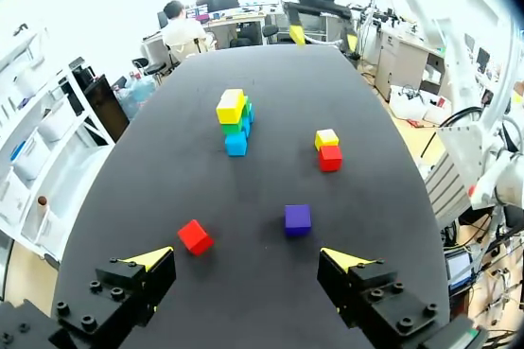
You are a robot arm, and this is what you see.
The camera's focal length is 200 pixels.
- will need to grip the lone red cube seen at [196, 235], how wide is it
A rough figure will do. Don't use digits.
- Four centimetres
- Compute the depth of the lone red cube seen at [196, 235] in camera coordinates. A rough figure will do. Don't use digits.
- Twenty-four centimetres
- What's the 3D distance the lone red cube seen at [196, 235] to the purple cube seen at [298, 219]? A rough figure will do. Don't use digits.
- Thirteen centimetres
